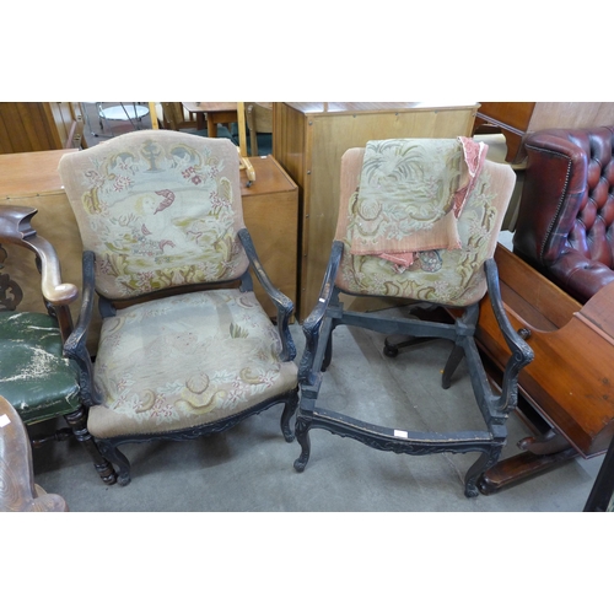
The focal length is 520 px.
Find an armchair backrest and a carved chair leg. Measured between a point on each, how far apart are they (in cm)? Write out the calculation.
Armchair backrest: at (157, 211), depth ≈ 177.9 cm
Carved chair leg: at (90, 446), depth ≈ 174.9 cm
Difference across the image ≈ 81.7 cm
Depth difference = 177.9 - 174.9 = 3.0 cm
Total distance = √(difference across the image² + depth difference²) = √(81.7² + 3.0²) = 81.8 cm
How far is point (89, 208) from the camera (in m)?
1.70
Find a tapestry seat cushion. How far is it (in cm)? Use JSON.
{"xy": [187, 362], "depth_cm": 168.7}
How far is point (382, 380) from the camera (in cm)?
233.1
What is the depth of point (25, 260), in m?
1.90
